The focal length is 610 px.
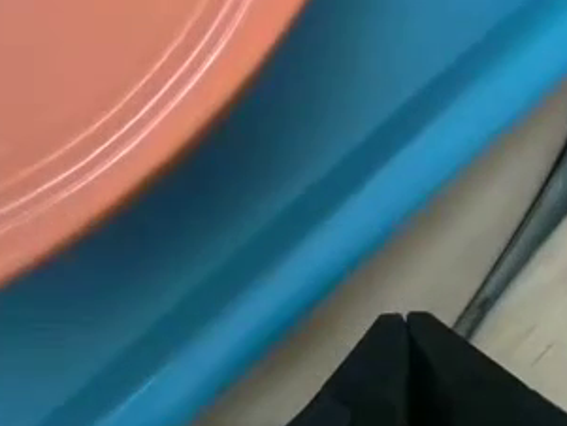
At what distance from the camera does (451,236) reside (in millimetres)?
135

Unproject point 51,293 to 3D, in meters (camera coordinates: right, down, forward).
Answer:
(-0.051, 0.018, 0.140)

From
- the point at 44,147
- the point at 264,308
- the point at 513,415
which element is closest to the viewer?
the point at 513,415

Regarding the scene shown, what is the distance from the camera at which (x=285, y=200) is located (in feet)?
0.46

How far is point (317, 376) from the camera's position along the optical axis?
0.13 meters

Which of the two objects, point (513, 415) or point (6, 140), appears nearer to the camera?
point (513, 415)

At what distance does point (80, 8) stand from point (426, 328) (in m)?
0.12

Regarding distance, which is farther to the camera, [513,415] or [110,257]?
[110,257]

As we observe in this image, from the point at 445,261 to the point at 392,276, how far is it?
0.041 ft

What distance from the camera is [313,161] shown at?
14.3 cm

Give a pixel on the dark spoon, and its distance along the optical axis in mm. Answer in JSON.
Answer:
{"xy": [562, 164], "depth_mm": 138}

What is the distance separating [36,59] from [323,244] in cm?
8.4

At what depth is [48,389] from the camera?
5.27 inches

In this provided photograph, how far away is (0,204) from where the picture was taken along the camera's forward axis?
5.40 inches

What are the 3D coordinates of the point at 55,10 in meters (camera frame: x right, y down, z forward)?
(-0.055, -0.049, 0.156)

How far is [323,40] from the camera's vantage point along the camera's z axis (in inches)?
5.99

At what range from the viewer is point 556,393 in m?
0.12

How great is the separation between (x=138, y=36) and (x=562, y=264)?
4.44 inches
